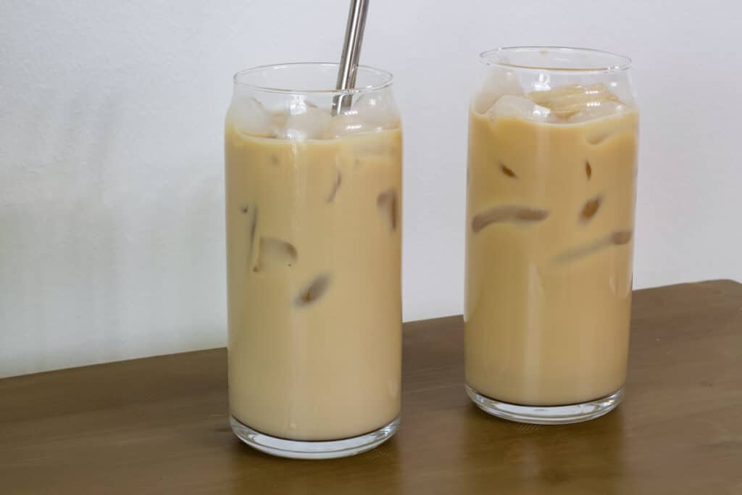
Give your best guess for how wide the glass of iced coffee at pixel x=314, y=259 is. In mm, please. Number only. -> 66
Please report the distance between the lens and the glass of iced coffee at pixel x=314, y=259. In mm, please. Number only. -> 578
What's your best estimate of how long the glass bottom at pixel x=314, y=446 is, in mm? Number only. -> 61
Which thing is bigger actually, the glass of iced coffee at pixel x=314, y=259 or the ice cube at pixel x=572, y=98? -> glass of iced coffee
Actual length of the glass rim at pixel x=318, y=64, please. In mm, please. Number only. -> 62
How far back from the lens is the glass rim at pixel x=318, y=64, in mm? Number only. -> 621
